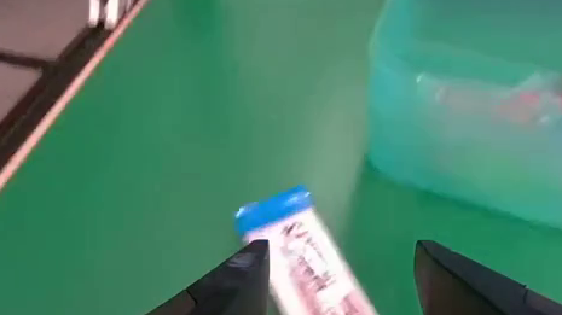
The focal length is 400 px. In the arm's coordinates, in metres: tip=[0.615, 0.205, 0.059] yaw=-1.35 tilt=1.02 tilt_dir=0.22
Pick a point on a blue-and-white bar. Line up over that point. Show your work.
Blue-and-white bar: at (323, 296)
Going straight down, the gripper lands at: (343, 312)
Gap right in the picture: about -0.007 m
Gap up in the picture: about 0.006 m
Picture right, in the arm's axes = (cos(yaw), sin(yaw)) = (cos(-1.35), sin(-1.35)) = (0.219, -0.976)
Picture up, in the arm's axes = (-sin(yaw), cos(yaw)) = (0.976, 0.219)
Move = gap right * picture right + gap up * picture up = -0.007 * (0.219, -0.976) + 0.006 * (0.976, 0.219) = (0.004, 0.008) m
New position = tip + move = (0.615, 0.205) + (0.004, 0.008) = (0.619, 0.213) m
Length of the move = sqrt(0.004^2 + 0.008^2) = 0.009 m
Lined up before moving (within 0.02 m)? 0.009 < 0.02, so yes
